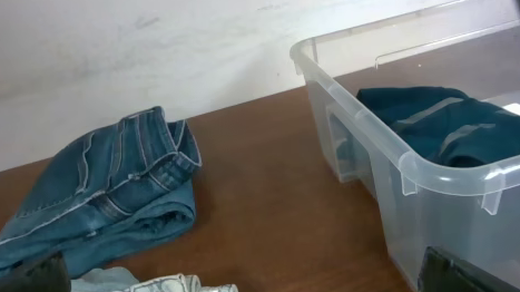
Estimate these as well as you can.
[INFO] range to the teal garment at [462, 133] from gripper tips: 0.25 m
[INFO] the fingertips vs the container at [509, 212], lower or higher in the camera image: lower
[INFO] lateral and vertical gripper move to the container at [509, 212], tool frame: 0.13 m to the right; 0.04 m down
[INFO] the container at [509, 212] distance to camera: 0.18 m
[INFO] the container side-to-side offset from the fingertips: 0.13 m to the right
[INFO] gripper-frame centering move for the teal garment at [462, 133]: 0.17 m to the right; 0.05 m down
